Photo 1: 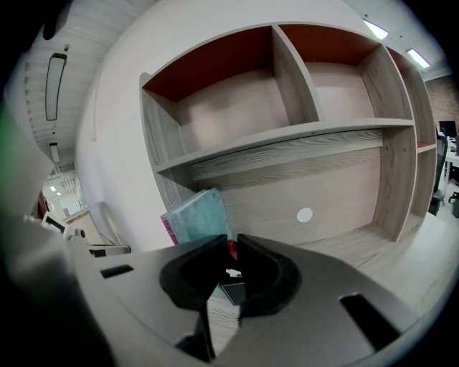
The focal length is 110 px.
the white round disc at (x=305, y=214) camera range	27 cm
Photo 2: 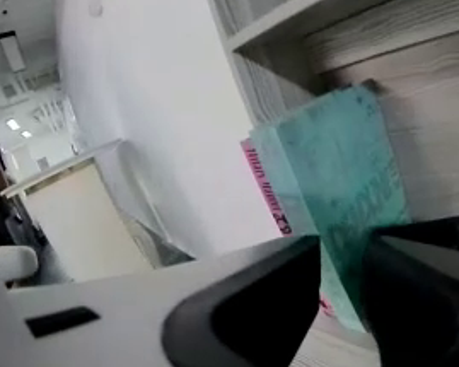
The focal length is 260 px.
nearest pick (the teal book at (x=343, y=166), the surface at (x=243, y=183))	The teal book at (x=343, y=166)
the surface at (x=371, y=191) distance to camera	26 cm
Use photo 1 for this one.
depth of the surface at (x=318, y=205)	26 cm
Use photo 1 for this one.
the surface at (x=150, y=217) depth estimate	46 cm
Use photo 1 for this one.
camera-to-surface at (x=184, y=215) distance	17 cm
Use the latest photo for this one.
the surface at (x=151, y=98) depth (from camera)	86 cm
